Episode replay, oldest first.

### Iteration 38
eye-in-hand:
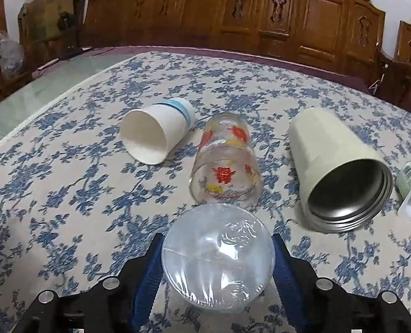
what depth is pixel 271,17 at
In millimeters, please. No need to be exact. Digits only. 1033
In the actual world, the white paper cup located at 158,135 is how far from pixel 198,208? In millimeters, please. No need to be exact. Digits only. 154

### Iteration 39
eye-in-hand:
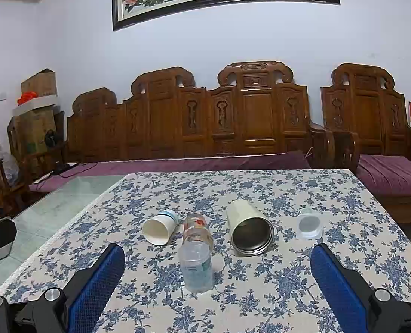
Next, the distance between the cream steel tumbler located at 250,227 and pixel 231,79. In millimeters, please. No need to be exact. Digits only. 1302
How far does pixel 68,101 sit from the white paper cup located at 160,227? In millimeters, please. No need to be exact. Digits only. 2086
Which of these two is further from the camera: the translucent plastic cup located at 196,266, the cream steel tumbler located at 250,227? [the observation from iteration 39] cream steel tumbler
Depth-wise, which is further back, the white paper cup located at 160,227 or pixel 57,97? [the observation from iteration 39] pixel 57,97
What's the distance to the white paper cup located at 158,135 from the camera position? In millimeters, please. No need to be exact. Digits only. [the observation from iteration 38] 251
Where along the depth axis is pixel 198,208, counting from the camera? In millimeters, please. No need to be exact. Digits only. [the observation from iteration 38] 117
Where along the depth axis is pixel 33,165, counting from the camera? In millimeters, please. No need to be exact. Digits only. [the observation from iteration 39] 1591
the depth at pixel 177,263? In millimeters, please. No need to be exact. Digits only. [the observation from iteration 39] 453
